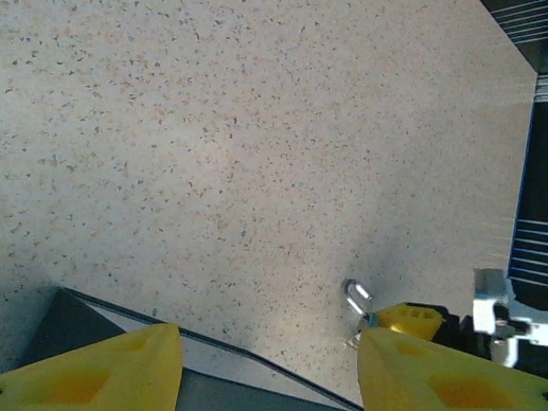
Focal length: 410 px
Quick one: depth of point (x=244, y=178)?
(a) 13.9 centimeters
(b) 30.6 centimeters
(b)
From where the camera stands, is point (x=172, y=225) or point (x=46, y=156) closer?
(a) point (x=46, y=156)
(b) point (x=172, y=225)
(a)
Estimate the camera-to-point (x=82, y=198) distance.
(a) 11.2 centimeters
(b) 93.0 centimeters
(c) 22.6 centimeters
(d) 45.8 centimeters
(c)
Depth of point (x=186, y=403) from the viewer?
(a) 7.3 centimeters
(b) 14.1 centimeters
(b)
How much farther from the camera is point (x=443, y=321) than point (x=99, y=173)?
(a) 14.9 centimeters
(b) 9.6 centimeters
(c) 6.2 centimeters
(a)
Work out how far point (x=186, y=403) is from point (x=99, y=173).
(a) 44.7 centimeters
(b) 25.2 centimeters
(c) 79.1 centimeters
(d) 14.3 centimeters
(d)
